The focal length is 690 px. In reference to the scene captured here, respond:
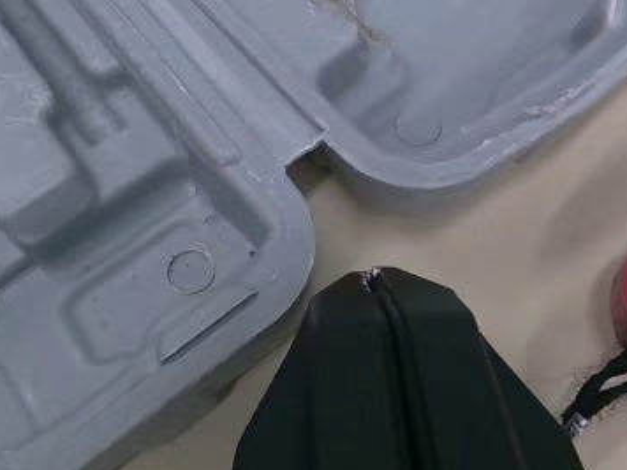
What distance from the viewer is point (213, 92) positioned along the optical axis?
11.4 centimetres

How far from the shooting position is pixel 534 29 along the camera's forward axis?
5.38 inches

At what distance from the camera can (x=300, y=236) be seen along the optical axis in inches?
3.99

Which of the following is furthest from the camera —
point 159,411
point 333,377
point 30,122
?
point 30,122

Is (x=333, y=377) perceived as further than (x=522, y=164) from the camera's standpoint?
No

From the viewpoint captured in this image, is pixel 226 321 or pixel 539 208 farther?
pixel 539 208

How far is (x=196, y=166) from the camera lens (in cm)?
11.7

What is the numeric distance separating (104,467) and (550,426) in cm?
6.3

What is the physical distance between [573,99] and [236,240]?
61mm

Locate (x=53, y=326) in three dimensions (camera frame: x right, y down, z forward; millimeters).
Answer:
(-44, 15, 115)

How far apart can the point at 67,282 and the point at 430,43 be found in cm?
8.2

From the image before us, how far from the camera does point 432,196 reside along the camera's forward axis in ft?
0.365

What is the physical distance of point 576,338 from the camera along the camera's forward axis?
112 millimetres

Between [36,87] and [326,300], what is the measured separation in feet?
0.229

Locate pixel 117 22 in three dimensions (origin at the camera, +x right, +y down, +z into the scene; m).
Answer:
(-0.035, -0.038, 0.122)

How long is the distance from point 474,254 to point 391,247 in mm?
14

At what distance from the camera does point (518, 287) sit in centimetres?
11.6

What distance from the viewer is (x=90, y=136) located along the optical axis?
0.402 ft

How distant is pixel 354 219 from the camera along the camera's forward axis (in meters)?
0.121

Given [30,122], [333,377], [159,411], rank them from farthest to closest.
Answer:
[30,122] > [159,411] > [333,377]

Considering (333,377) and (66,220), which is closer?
(333,377)

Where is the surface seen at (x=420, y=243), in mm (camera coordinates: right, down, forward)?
(18, 2, 119)

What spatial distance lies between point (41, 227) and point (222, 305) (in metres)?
0.036
